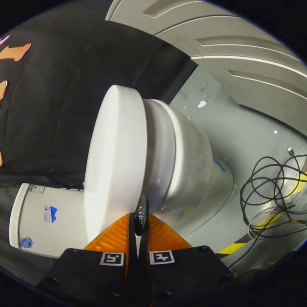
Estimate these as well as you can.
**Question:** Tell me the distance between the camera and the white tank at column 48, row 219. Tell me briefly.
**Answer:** 349 mm.

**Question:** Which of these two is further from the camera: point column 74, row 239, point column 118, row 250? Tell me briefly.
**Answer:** Point column 74, row 239, it's more distant.

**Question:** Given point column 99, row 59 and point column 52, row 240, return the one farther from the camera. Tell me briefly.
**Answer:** It would be point column 99, row 59.

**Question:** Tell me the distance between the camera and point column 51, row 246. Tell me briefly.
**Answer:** Maybe 266 mm.

